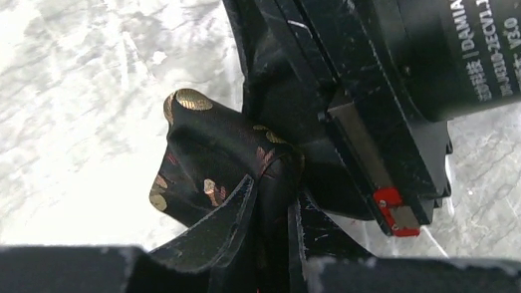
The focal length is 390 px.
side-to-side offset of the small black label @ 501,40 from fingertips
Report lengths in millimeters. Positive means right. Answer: +50
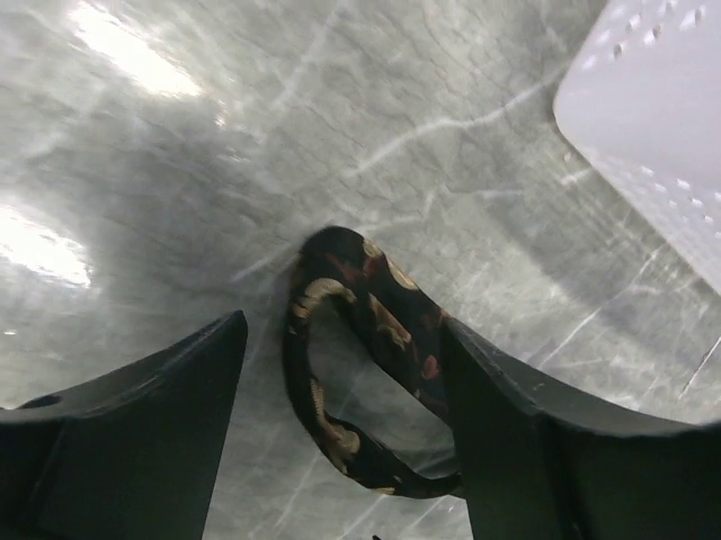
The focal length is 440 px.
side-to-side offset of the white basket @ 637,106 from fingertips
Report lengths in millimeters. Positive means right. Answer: +89
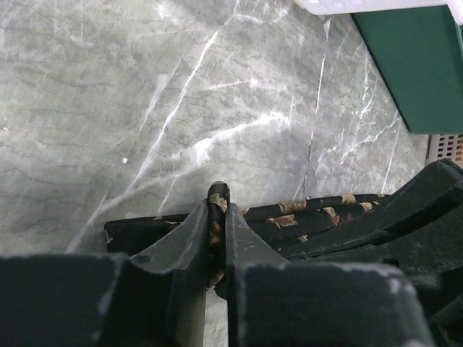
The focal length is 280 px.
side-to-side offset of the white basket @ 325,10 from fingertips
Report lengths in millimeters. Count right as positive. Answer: +78
